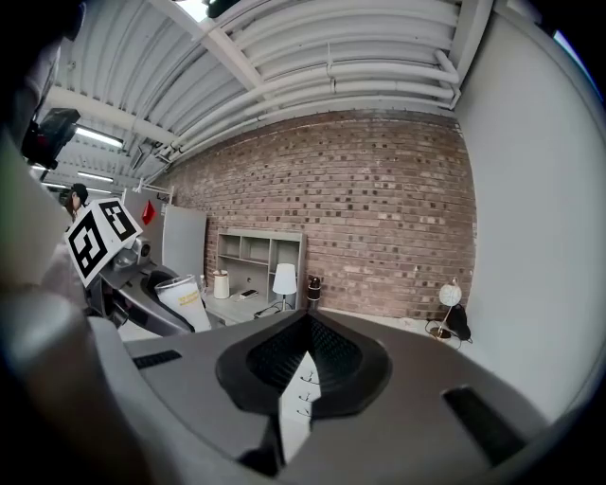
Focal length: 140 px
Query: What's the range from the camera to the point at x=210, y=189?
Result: Roughly 158 cm from the viewpoint.
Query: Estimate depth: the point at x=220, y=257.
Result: Roughly 130 cm from the viewpoint.
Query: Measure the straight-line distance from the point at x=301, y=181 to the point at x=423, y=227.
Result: Approximately 102 cm.
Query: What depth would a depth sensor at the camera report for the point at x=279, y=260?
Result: Maybe 121 cm.
